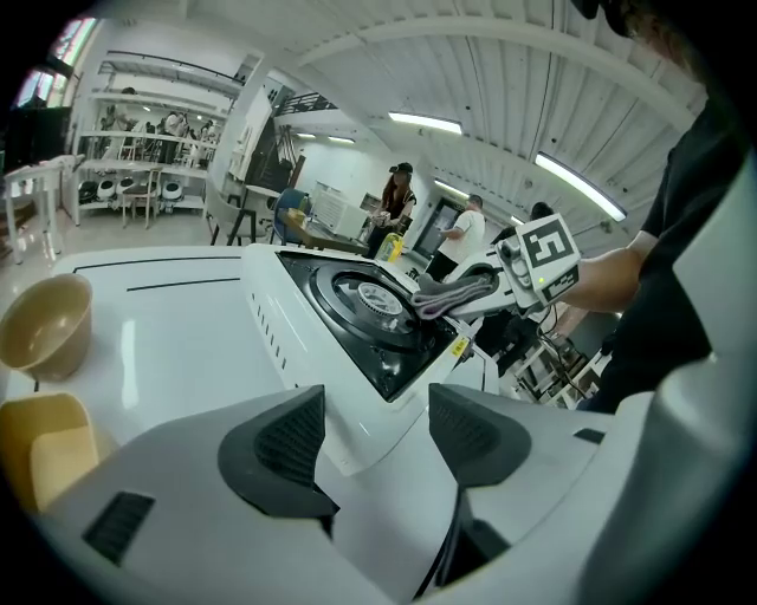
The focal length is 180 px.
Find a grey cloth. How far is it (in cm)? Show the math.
Pixel: (434, 299)
Edges: (412, 296), (477, 298)
Apparent size = sqrt((477 - 412)**2 + (298 - 296)**2) = 65 px
Actual size ~ 9.6 cm
Distance = focal length * actual size / apparent size = 180 * 9.6 / 65 = 26.6 cm
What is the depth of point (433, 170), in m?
4.453
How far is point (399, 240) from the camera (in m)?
0.507
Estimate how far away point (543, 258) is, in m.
0.162
